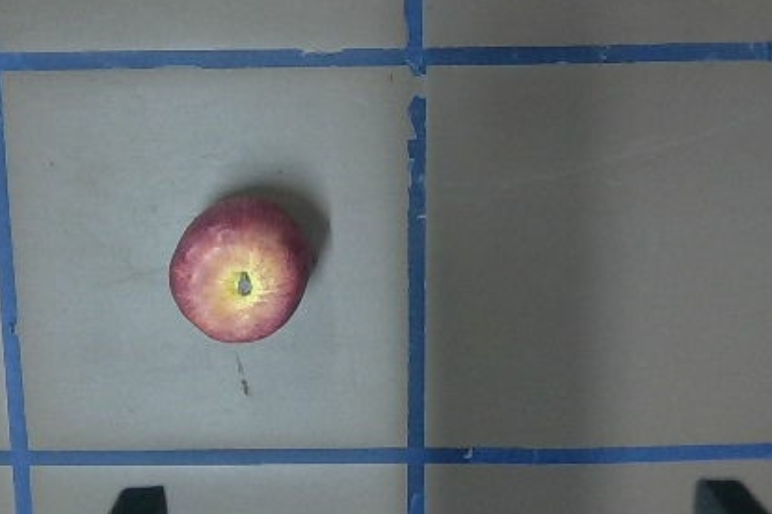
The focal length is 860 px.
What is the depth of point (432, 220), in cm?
49.8
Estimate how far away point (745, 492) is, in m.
0.137
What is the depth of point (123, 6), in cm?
47.8
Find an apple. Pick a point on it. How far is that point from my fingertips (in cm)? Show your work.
Where the fingertips would meet: at (425, 501), depth ≈ 16.0 cm
Apple: at (239, 270), depth ≈ 43.8 cm
Ahead = object depth - fingertip depth = 43.8 - 16.0 = 27.8 cm
Right of the fingertips ≈ -7.3 cm
Down from the fingertips ≈ -1.7 cm
Distance = √(ahead² + right² + down²) = √(27.8² + (-7.3)² + (-1.7)²) = 28.8 cm
